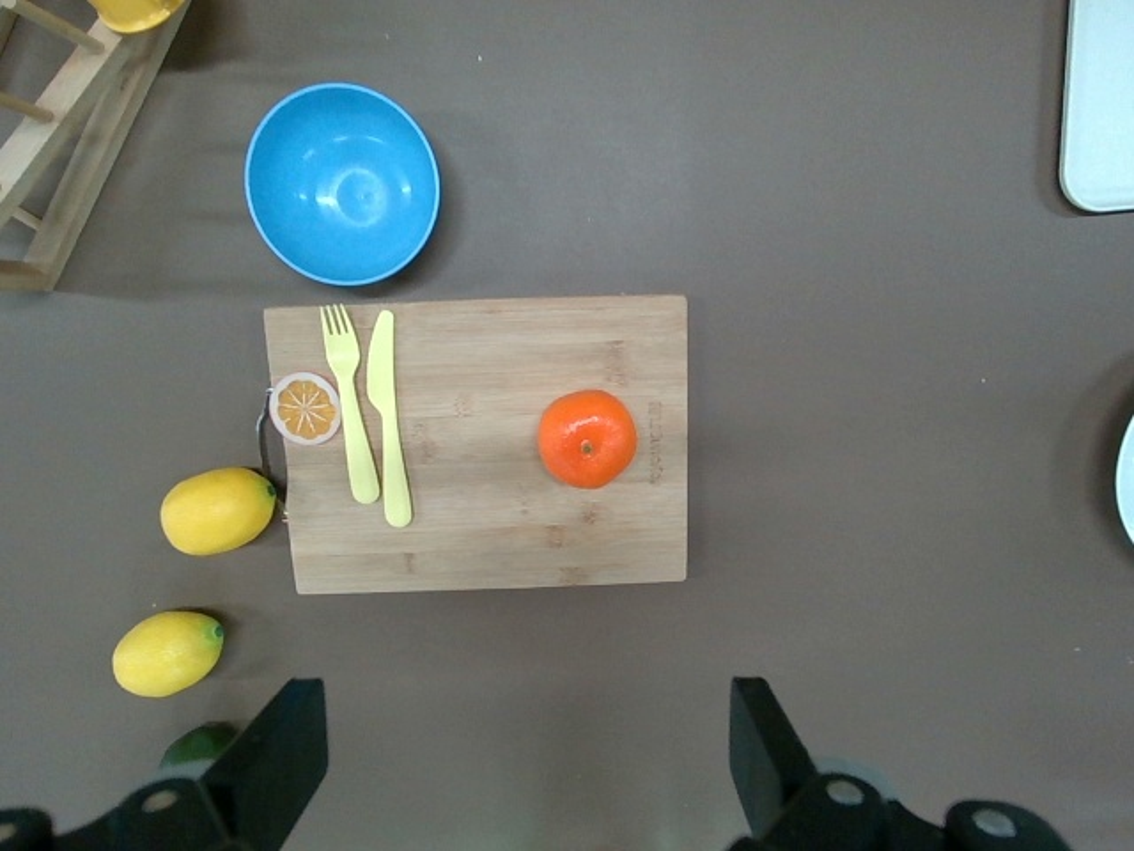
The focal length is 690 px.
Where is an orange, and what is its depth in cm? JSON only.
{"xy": [589, 435], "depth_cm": 49.6}
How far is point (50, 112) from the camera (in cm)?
44.5
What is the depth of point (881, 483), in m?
0.583
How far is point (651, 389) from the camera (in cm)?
54.9
